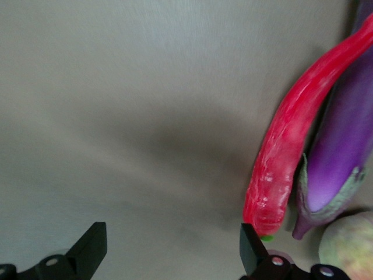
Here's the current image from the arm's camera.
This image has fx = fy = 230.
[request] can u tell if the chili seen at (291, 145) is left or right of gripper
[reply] Right for the chili seen at (291, 145).
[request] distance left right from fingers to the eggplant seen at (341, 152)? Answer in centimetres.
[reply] About 11.8 centimetres right, I think.
